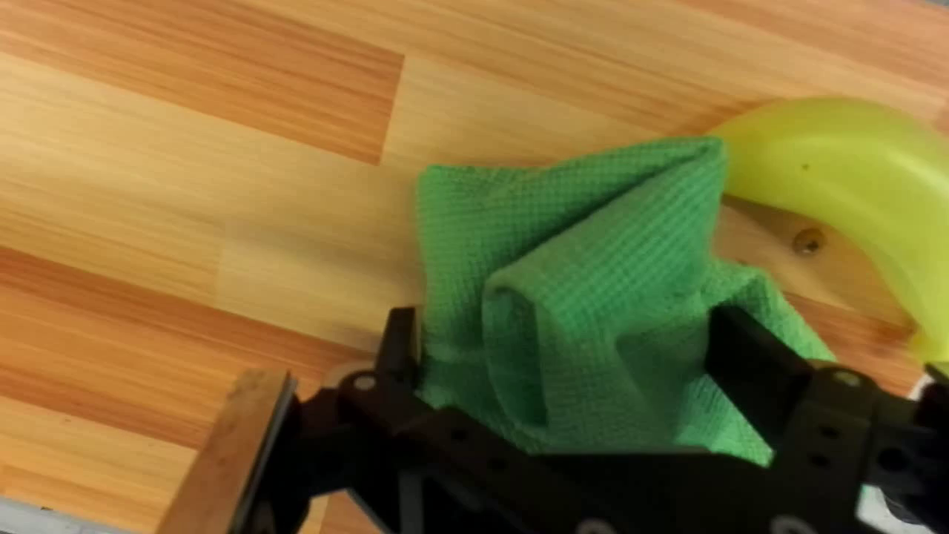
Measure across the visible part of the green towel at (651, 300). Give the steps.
Physical size ≈ 9.1 cm
Edges: (425, 302), (784, 299)
Apparent size = √((784 - 425)² + (302 - 299)²) = 359 px
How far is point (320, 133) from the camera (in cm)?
13.9
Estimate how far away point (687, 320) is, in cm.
13.7
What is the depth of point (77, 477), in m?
0.185
